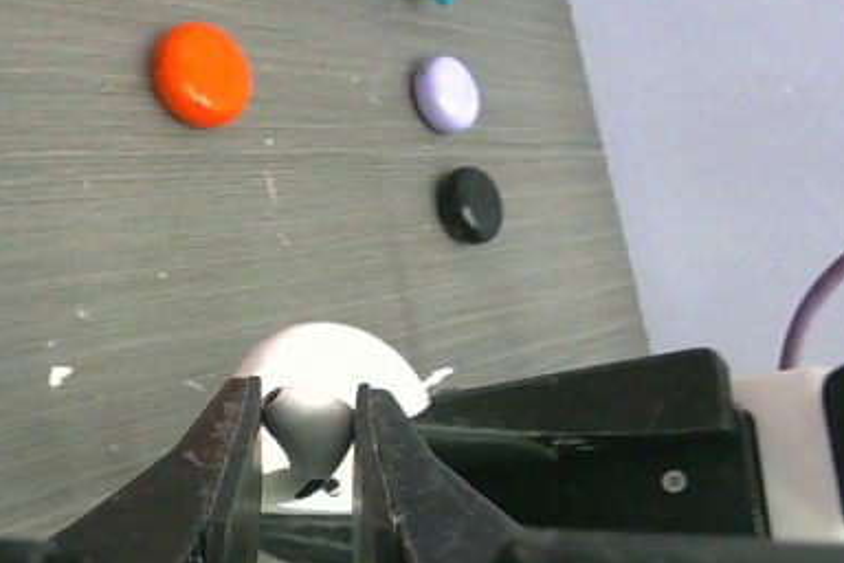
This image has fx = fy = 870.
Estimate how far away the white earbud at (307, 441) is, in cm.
15.5
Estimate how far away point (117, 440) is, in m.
0.350
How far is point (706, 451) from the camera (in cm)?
22.0
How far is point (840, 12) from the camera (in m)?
0.614
